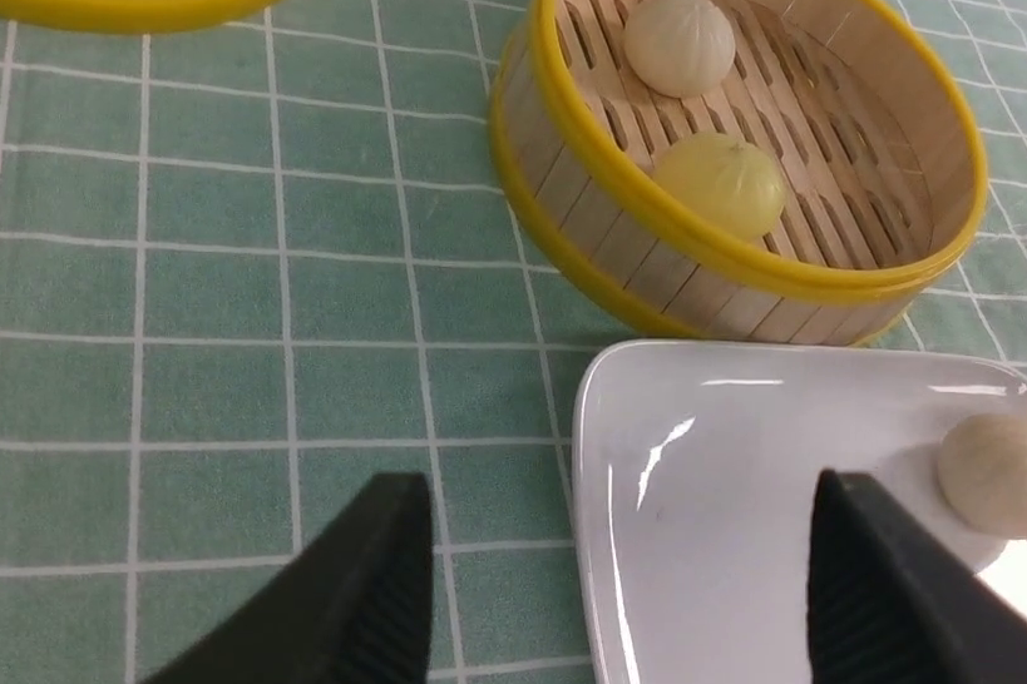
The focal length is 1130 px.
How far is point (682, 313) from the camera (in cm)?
45.5
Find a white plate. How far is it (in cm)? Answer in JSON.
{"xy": [716, 421], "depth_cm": 44.9}
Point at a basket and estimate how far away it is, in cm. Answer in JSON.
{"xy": [839, 93], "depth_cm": 58.1}
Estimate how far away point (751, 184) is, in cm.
45.4
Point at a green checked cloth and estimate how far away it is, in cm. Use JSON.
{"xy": [169, 296], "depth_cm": 39.8}
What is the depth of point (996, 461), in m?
0.448
